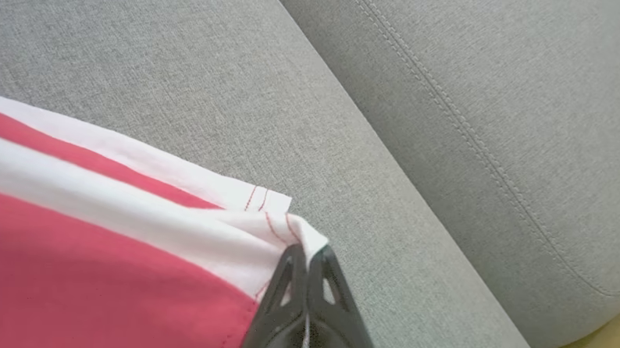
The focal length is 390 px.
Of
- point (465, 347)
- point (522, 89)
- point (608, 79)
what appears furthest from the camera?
point (608, 79)

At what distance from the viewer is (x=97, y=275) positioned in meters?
0.145

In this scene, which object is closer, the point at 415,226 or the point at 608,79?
the point at 415,226

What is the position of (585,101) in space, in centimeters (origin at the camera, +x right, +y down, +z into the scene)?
(26.4, -7.0, 38.0)

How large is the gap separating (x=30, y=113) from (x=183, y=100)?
6.6 centimetres

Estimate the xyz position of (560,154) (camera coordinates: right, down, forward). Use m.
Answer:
(0.219, -0.017, 0.343)

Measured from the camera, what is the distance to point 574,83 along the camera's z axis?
383 mm

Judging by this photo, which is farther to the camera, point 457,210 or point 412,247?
point 457,210

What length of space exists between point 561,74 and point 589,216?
0.139 m

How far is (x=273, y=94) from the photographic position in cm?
22.7

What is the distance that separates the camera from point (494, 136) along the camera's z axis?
1.104ft

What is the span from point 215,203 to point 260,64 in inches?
3.89

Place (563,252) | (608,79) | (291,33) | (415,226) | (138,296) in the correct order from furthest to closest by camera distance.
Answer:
(608,79) > (563,252) > (291,33) > (415,226) > (138,296)

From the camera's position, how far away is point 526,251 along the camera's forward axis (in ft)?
1.070

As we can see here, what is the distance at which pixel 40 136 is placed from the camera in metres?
0.155

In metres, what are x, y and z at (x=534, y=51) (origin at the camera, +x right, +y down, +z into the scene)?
(0.212, -0.115, 0.381)

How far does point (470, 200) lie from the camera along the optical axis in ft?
1.112

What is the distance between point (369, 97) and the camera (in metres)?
0.366

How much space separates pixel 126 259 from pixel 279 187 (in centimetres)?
7.8

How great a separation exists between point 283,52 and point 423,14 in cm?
17.8

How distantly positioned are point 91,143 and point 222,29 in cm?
10.9

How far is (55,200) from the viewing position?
13.9 cm
